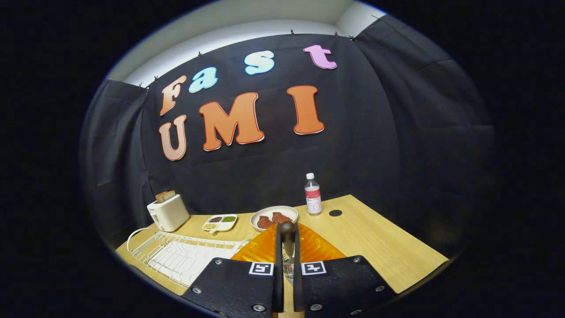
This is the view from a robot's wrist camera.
**Compared with the surface at 303,56, is the spoon at 288,234 farther from the camera?
(A) Yes
(B) No**
(B)

**From the spoon at 288,234, how far is the surface at 241,194?
(A) 460 centimetres
(B) 239 centimetres
(C) 65 centimetres
(D) 124 centimetres**
(C)

**How far away from the viewer does the table at 388,247 sit?
(A) 42 centimetres
(B) 75 centimetres
(C) 24 centimetres**
(C)

**Please report the distance between the lens and the white bowl at 274,217.
(A) 53 centimetres
(B) 25 centimetres**
(A)

**Depth of the bottle at 312,194 from the viewer?
(A) 13 centimetres
(B) 26 centimetres
(C) 7 centimetres
(D) 51 centimetres**
(D)

